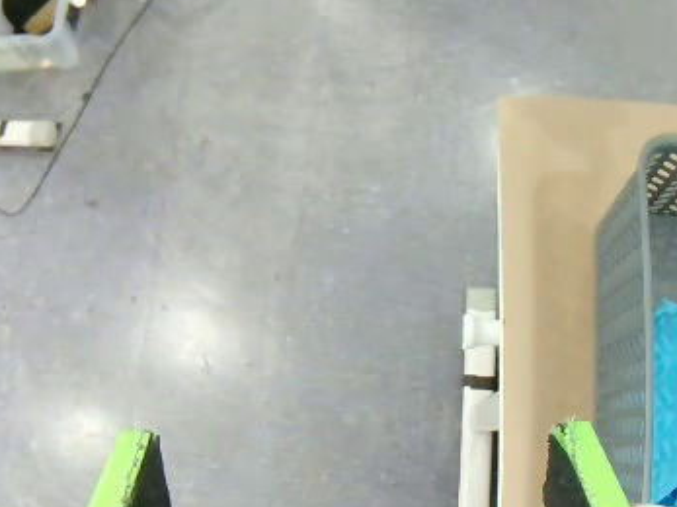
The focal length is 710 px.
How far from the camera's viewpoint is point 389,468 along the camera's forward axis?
131.1cm

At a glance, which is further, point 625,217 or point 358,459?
point 358,459

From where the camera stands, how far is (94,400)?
1.374 m

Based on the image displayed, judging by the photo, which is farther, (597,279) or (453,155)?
(453,155)

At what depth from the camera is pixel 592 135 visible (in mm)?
538

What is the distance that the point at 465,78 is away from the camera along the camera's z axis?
1.501 metres

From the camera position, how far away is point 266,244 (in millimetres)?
1433

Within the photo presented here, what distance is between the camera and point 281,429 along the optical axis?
1.339m

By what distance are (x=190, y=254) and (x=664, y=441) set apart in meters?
1.154

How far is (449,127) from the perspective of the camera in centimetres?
147.4

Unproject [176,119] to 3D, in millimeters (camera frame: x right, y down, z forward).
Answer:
(-359, -291, 1516)

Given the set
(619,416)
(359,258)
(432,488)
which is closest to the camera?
(619,416)

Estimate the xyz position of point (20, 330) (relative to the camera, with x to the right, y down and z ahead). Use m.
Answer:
(-0.688, 0.167, 1.423)

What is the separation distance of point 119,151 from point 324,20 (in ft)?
1.791

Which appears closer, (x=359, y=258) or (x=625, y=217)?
(x=625, y=217)

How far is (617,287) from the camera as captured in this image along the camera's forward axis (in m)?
0.443

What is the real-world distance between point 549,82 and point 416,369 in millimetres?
694

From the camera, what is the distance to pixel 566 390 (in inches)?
19.36

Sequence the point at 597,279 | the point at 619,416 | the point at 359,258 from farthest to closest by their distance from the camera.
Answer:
1. the point at 359,258
2. the point at 597,279
3. the point at 619,416

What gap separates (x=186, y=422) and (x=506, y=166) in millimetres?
1008

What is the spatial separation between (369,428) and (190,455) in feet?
1.171

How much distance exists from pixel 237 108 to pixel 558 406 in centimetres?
117.3

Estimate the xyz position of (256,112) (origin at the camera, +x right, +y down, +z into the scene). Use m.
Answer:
(-0.180, -0.305, 1.508)
